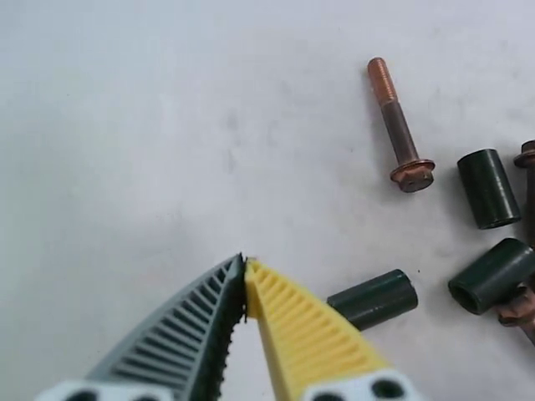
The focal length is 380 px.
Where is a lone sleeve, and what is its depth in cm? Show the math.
Pixel: (373, 298)
Edge pixels: (365, 282), (381, 321)
Apparent size = sqrt((381 - 365)^2 + (321 - 282)^2) = 42 px
True size ≈ 1.9 cm
Distance = focal length * true size / apparent size = 380 * 1.9 / 42 = 17.2 cm
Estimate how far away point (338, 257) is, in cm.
19.0
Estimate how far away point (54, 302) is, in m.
0.19
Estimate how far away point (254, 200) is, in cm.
20.2
